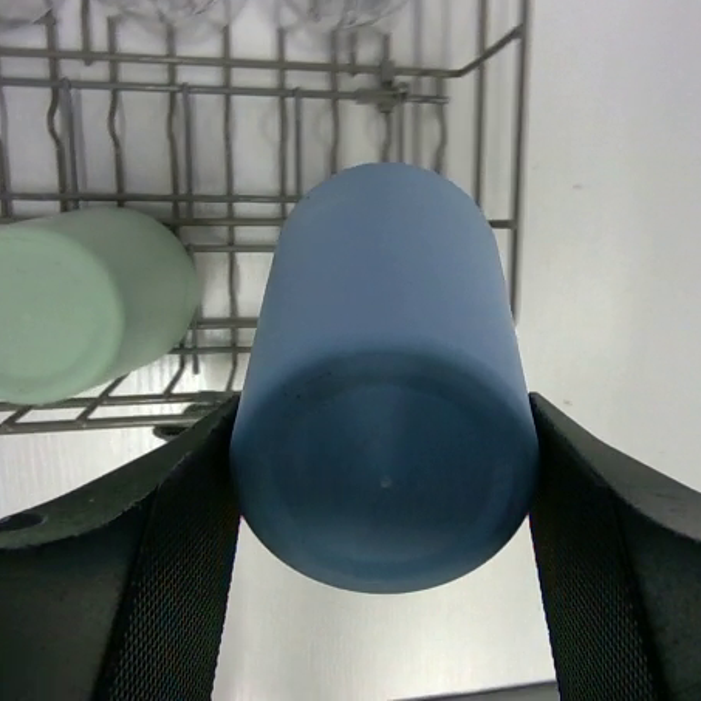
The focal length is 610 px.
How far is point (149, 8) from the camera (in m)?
0.278
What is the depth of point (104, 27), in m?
0.309
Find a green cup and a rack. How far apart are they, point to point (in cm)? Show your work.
Green cup: pixel (48, 307), depth ≈ 19.8 cm
Rack: pixel (79, 109), depth ≈ 31.4 cm
Gap in the image plane ≈ 11.9 cm
Depth gap = 31.4 - 19.8 = 11.6 cm
Straight-line distance = √(gap in the image plane² + depth gap²) = √(11.9² + 11.6²) = 16.6 cm
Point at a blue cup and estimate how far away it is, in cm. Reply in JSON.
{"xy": [386, 449], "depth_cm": 11.1}
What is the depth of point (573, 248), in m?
0.376
